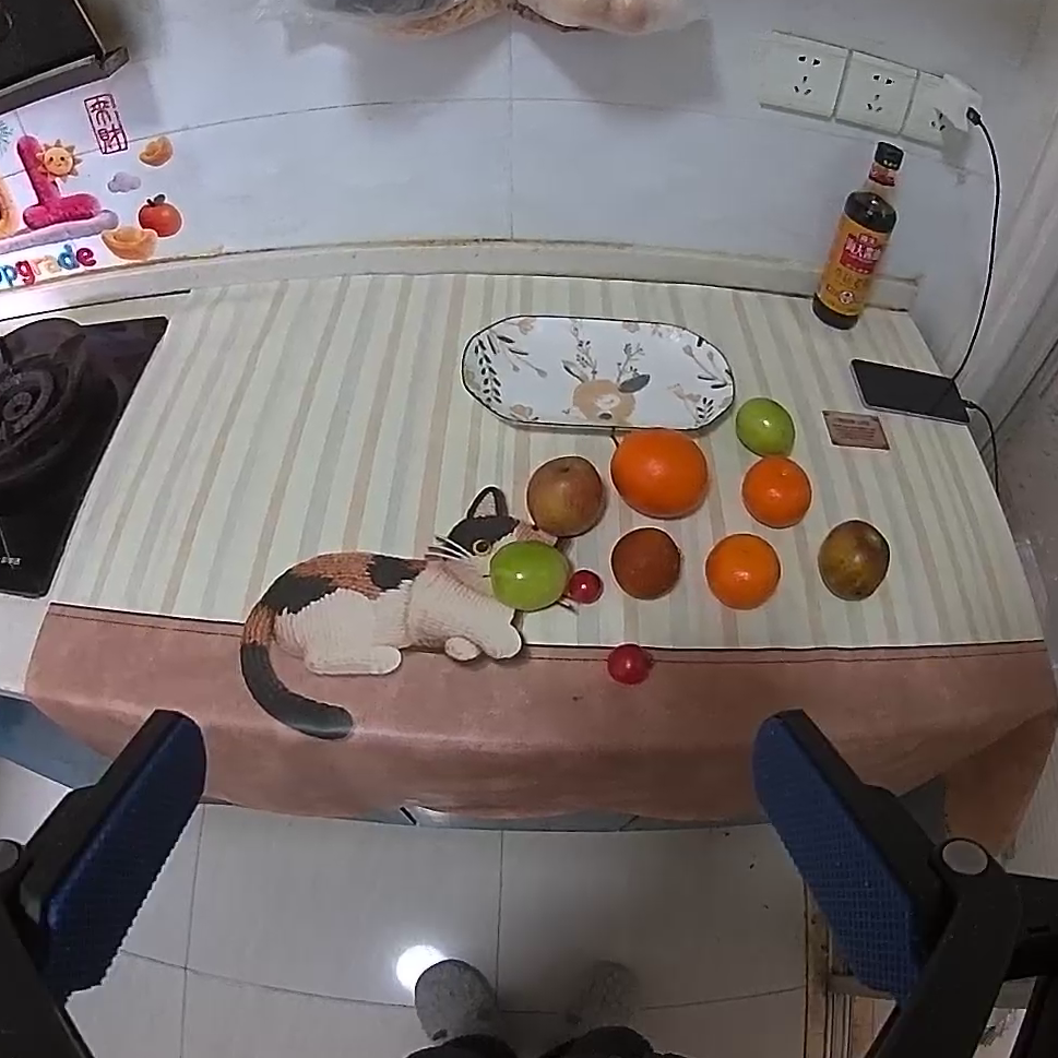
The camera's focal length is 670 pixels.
The empty oval patterned plate near x=525, y=405 needs to end up where the charging phone near x=907, y=391 is; how far left/right, up/down and forward/back should it go by the camera's axes?
Answer: right by 46.1 cm / up by 3.8 cm / forward by 0.6 cm
Look at the soy sauce bottle: is the empty oval patterned plate near x=525, y=405 to its left or its right in the photo?
Answer: left
Moving the empty oval patterned plate near x=525, y=405 horizontally to reach the small card: right or left?
Answer: right
